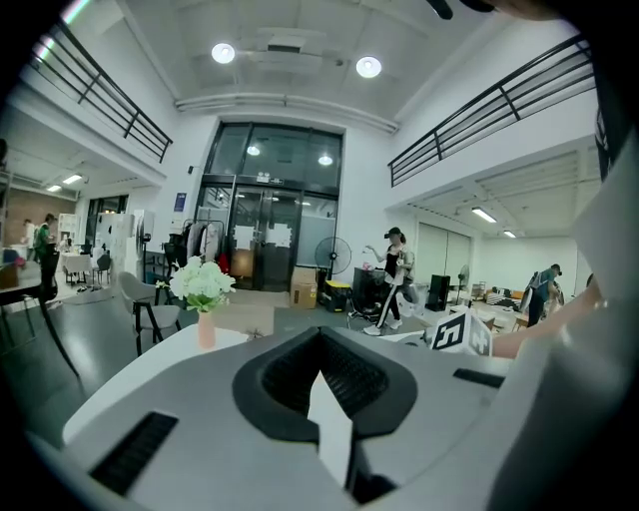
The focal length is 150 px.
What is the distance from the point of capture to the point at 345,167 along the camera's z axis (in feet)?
12.92

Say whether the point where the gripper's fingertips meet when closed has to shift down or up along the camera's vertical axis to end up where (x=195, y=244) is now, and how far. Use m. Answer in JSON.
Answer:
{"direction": "up", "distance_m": 0.251}

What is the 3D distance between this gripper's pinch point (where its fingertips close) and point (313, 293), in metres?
3.13

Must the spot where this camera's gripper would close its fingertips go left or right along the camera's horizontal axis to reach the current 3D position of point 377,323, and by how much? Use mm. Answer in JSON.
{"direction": "right", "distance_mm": 1091}

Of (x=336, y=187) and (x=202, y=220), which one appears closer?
(x=202, y=220)

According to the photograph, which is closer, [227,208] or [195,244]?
[195,244]

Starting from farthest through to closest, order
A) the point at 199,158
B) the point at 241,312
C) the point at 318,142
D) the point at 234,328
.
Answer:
1. the point at 318,142
2. the point at 199,158
3. the point at 241,312
4. the point at 234,328

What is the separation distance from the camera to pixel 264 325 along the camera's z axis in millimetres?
2177

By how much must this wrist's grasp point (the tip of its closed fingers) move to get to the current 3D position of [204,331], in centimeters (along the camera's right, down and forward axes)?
(-38.0, 20.5, 28.3)

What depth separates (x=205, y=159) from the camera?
130.18 inches

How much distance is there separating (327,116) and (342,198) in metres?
2.77

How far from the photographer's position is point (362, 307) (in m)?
3.18

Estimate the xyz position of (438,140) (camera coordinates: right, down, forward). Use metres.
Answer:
(2.595, -2.433, 2.305)

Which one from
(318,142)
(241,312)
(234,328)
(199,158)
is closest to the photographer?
(234,328)

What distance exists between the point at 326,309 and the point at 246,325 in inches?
66.83

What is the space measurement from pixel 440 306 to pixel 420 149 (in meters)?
4.79

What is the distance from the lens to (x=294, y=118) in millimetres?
3580

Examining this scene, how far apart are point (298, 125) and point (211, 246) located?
14.106ft

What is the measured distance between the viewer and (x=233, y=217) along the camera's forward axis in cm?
368.0

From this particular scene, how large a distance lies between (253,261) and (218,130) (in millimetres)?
4315

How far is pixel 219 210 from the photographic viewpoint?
3.56 metres

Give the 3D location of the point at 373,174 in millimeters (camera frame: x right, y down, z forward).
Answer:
(1653, -2350, 4095)

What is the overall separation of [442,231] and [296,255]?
5.44 m

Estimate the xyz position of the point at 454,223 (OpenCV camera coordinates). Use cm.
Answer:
(547.7, -119.4, 484.6)

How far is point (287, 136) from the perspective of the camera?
12.868 ft

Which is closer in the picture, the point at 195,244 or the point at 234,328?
the point at 234,328

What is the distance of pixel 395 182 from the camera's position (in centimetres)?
391.7
